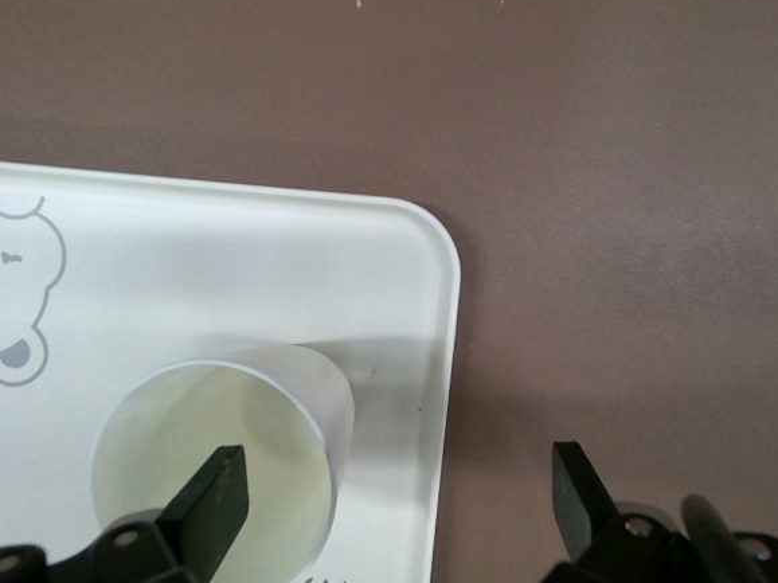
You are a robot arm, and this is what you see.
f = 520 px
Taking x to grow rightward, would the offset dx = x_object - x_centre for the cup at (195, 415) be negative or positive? negative
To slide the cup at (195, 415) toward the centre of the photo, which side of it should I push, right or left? left
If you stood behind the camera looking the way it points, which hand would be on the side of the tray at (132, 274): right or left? left
